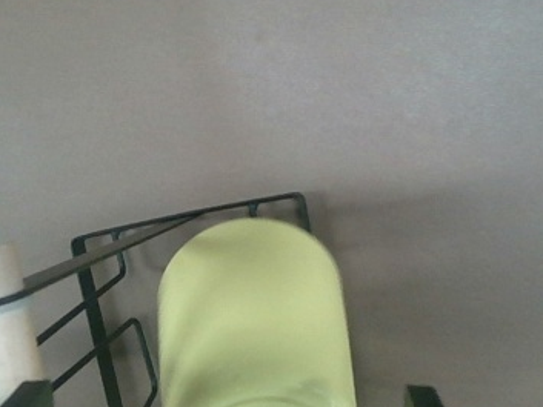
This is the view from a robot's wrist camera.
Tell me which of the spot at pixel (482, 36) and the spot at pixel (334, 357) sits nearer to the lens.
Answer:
spot at pixel (334, 357)
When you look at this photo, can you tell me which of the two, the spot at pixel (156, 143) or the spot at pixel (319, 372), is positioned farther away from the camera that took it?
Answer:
spot at pixel (156, 143)
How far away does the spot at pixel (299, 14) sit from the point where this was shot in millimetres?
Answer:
307
